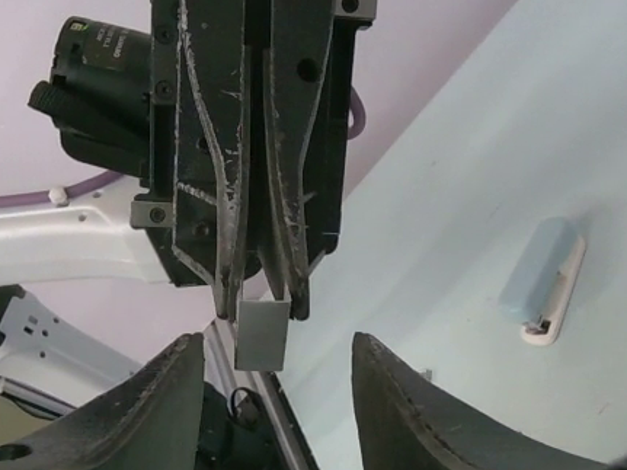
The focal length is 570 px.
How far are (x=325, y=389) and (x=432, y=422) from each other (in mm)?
571

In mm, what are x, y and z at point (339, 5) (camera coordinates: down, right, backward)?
(-82, 9, -210)

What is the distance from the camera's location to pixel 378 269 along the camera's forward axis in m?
0.688

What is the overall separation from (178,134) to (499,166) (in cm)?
50.3

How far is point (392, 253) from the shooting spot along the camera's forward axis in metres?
0.686

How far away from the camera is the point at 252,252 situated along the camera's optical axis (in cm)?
15.7

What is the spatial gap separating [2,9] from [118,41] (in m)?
0.471

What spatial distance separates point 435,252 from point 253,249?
49.8cm

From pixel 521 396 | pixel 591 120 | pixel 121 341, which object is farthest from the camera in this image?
pixel 121 341

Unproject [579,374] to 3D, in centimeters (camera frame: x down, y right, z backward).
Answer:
(10.8, 20.4, -44.0)

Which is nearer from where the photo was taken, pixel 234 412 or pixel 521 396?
pixel 521 396

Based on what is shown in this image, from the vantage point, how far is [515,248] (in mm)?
557

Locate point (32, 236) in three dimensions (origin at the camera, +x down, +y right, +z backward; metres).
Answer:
(0.001, -0.180, -0.356)

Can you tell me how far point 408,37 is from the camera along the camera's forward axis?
78.7 centimetres

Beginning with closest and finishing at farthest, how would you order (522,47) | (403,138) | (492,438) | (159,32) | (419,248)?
(492,438) → (159,32) → (419,248) → (522,47) → (403,138)

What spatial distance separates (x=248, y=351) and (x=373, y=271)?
557mm

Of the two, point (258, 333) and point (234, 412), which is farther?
point (234, 412)

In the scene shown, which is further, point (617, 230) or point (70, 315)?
point (70, 315)

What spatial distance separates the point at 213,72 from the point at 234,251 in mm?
63

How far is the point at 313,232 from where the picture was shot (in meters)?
0.216

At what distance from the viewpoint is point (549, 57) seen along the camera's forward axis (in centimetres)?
68.2

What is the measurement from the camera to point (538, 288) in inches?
17.98

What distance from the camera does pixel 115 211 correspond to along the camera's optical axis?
0.348 m
